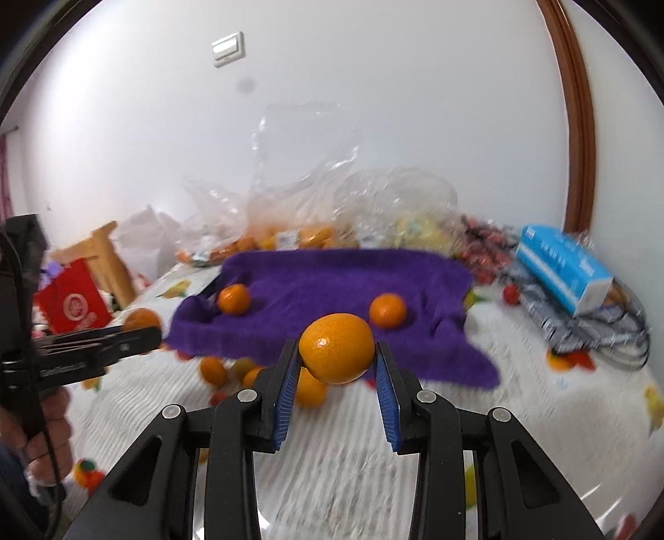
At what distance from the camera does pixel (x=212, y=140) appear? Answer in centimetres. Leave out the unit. 51.4
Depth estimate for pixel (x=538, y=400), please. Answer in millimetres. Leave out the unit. 163
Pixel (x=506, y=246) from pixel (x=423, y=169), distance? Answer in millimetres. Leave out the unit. 229
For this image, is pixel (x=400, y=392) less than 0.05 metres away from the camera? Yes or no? no
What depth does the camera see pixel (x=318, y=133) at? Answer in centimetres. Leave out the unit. 35.9
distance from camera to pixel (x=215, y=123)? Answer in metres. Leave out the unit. 0.489
